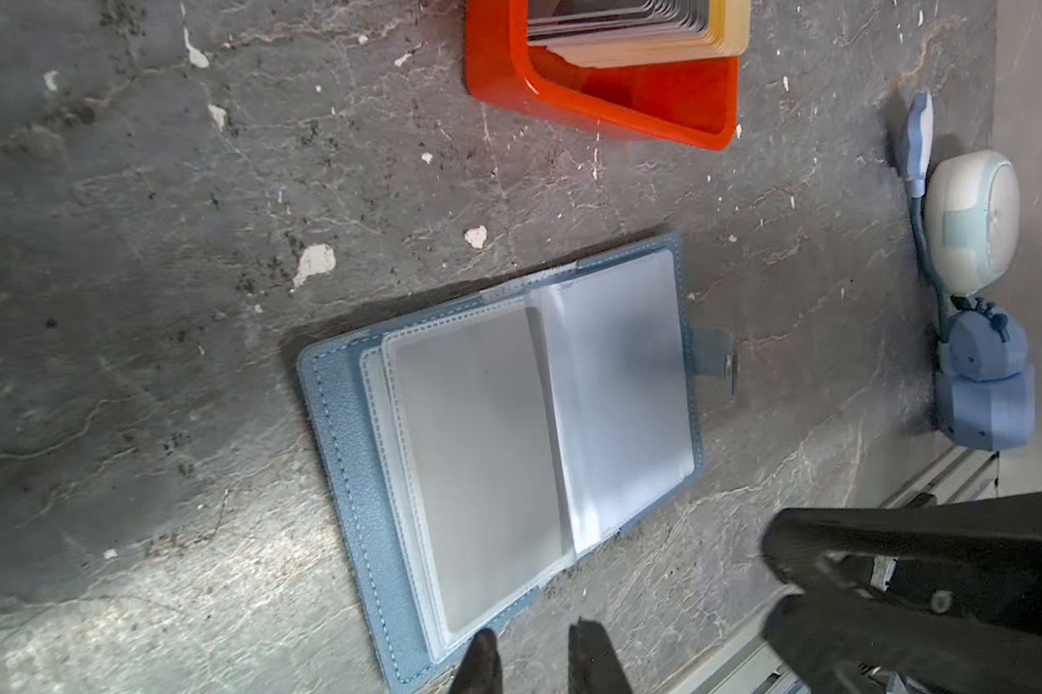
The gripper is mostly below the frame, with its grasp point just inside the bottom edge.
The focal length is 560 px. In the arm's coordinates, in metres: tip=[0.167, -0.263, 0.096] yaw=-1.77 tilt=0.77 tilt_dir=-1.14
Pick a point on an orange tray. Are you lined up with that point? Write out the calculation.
Orange tray: pixel (577, 104)
Going straight down, the gripper lands at: (355, 531)
Error right in the picture ≈ 0.047 m
Error up in the picture ≈ 0.110 m
Picture right, in the arm's axes = (cos(yaw), sin(yaw)) = (cos(-1.77), sin(-1.77)) = (-0.198, -0.980)
Picture up, in the arm's axes = (-sin(yaw), cos(yaw)) = (0.980, -0.198)
Move = error right * picture right + error up * picture up = 0.047 * (-0.198, -0.980) + 0.110 * (0.980, -0.198) = (0.098, -0.068) m
Goal = tip + move = (0.167, -0.263) + (0.098, -0.068) = (0.265, -0.331) m
Length of the move = sqrt(0.098^2 + (-0.068)^2) = 0.119 m
Lined up (within 0.02 m)? 0.119 >= 0.02, so no
